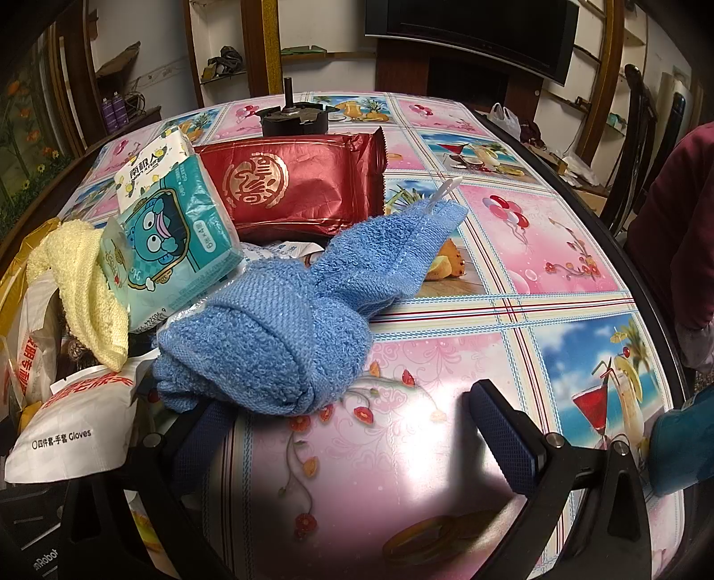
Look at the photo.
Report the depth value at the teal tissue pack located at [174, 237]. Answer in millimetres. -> ~89 mm
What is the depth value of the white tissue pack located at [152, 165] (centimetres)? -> ~10.5 cm
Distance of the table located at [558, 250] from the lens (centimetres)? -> ~17.0 cm
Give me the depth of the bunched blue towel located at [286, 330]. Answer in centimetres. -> ~7.4 cm
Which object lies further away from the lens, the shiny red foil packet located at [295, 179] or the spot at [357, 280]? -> The shiny red foil packet located at [295, 179]
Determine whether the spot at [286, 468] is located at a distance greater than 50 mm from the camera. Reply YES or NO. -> YES
